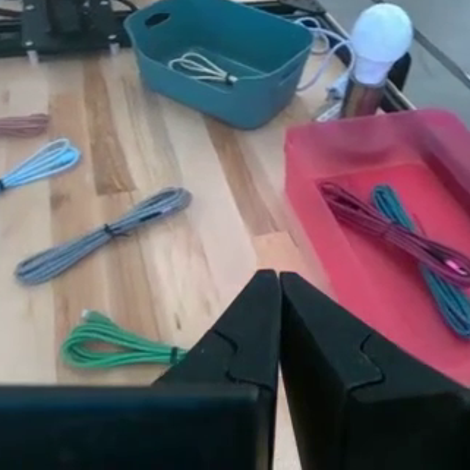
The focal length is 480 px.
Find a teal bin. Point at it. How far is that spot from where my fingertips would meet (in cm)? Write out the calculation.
Where the fingertips would meet: pixel (279, 289), depth ≈ 10.9 cm
Teal bin: pixel (256, 46), depth ≈ 61.3 cm
Forward = object depth − fingertip depth = 61.3 − 10.9 = 50.4 cm
Right of the fingertips ≈ 2.0 cm
Down from the fingertips ≈ -22.7 cm
Straight-line distance = √(forward² + right² + down²) = √(50.4² + 2.0² + (-22.7)²) = 55.3 cm
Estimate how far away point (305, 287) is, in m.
0.096
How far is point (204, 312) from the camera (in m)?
0.384
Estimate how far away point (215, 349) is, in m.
0.068
